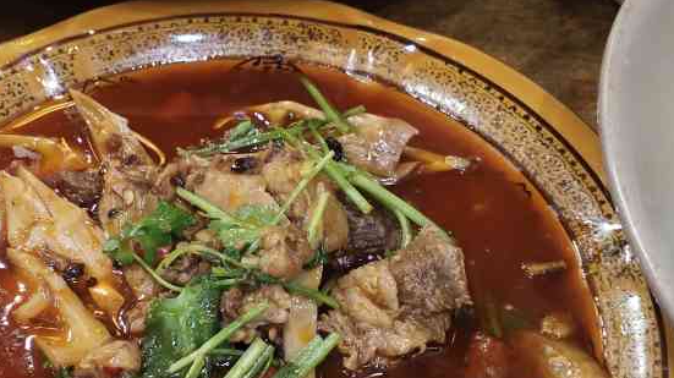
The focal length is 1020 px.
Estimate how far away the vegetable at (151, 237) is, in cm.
31.8
